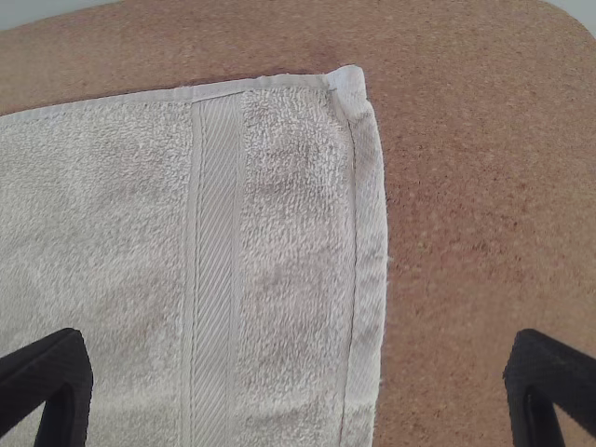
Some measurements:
In the actual world, pixel column 118, row 30 is how far from pixel column 590, row 49, in m? Leave out the unit. 0.270
What is the depth value of pixel column 362, row 302, in m? Leave out the unit. 0.217
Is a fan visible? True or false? False.
Find the towel. Give the pixel, then the depth in m. (Use 'missing' if it's out of view.) column 280, row 186, 0.228 metres
